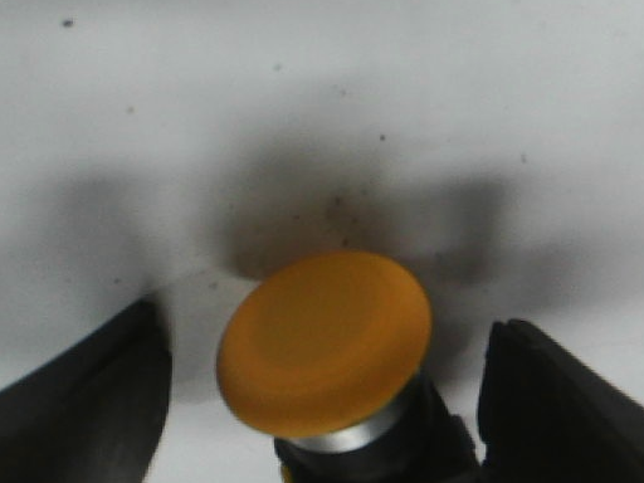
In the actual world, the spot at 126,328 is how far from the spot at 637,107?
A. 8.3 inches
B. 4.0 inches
B
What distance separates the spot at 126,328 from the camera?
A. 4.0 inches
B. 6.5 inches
A
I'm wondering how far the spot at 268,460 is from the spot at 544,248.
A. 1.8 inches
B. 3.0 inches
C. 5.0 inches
B
